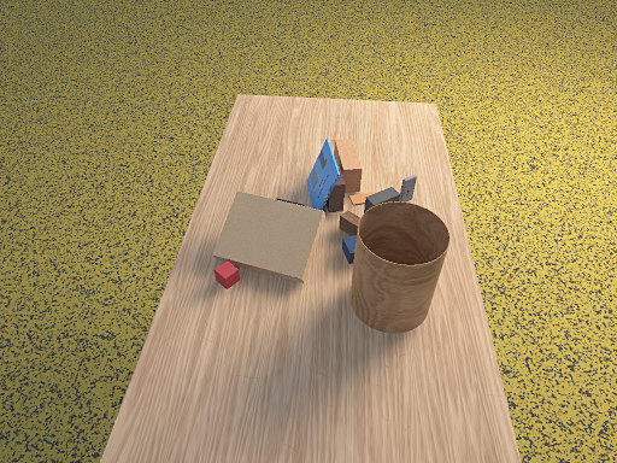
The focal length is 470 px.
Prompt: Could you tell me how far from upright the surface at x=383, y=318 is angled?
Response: roughly 0°

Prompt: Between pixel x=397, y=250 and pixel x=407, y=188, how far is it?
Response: roughly 20 centimetres

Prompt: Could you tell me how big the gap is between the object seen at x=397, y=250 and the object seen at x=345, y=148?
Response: roughly 23 centimetres

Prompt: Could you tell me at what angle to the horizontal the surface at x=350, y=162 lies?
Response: roughly 0°

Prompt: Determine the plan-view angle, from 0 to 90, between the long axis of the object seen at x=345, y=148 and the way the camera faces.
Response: roughly 7°

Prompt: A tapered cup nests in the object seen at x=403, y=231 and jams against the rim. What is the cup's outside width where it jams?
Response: roughly 14 centimetres

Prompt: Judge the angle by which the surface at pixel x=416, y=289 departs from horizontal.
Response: roughly 90°

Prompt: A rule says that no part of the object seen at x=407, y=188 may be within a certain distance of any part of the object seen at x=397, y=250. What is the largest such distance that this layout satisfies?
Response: roughly 19 centimetres

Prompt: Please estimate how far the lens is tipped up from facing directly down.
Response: roughly 46°

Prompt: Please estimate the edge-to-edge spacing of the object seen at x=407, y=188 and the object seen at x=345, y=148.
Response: roughly 9 centimetres

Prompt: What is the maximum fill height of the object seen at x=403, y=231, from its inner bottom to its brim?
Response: roughly 16 centimetres

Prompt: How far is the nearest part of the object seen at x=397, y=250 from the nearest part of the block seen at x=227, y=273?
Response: roughly 20 centimetres

